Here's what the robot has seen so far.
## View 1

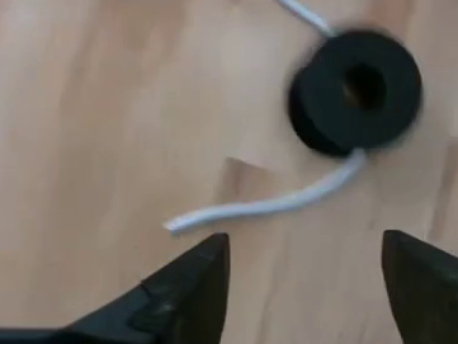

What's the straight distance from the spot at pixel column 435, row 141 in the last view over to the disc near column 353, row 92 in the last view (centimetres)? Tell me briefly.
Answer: approx 7.5 cm
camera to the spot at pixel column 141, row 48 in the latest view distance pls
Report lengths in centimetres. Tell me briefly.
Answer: 23.2 cm.
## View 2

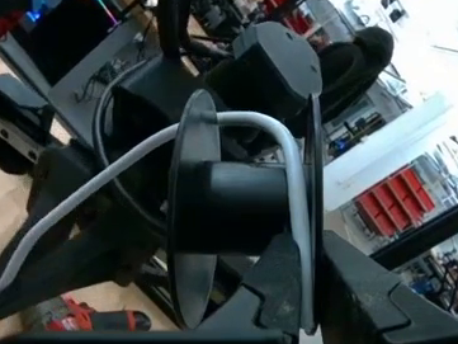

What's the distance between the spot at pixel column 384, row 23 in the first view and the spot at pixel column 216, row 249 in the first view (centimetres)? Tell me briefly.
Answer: Roughly 21.7 cm in a straight line.
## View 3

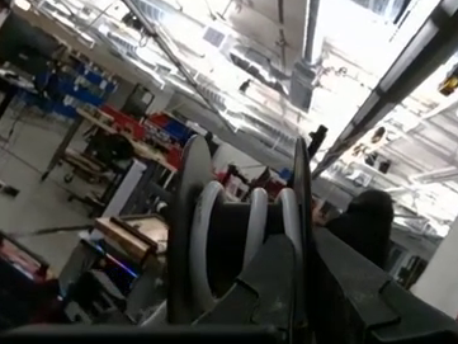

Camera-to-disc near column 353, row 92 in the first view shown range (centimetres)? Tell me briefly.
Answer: That's 21.4 cm.
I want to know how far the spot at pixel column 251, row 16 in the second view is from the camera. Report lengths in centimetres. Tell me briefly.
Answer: Maybe 340.4 cm.
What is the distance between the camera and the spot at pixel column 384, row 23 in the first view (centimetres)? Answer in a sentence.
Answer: The camera is 24.9 cm from the spot at pixel column 384, row 23 in the first view.
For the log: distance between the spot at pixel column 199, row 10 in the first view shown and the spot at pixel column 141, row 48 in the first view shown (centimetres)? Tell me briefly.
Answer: roughly 4.0 cm
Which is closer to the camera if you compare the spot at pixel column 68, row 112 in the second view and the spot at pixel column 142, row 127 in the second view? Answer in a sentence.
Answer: The spot at pixel column 142, row 127 in the second view is closer.
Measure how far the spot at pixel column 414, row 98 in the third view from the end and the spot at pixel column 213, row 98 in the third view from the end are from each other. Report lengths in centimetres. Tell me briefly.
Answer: Best guess: 10.9 cm.
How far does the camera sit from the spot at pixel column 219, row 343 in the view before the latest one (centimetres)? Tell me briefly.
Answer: It's roughly 3.5 cm from the lens.
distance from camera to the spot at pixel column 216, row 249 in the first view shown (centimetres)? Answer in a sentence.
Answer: The camera is 9.1 cm from the spot at pixel column 216, row 249 in the first view shown.
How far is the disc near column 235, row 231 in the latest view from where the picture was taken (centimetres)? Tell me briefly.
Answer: It's 12.3 cm away.
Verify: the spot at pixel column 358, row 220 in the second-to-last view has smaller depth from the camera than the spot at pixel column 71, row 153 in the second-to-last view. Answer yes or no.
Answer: no
